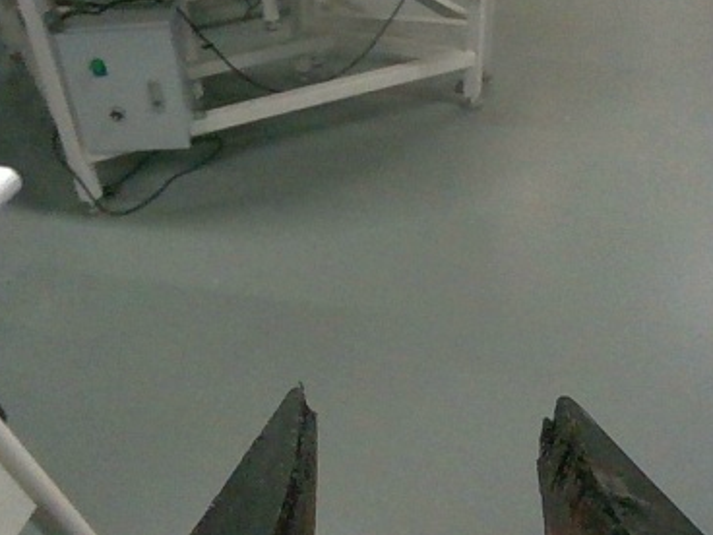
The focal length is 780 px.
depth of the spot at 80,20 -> 1.71m.
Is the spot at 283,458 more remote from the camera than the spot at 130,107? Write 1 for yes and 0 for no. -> 0
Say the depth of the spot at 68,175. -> 2.14m.
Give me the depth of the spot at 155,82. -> 1.77m.
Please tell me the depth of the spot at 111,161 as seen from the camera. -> 2.18m.
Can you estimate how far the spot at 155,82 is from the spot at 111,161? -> 0.49m.
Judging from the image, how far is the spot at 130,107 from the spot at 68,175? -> 0.45m.
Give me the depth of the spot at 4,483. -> 0.87m.
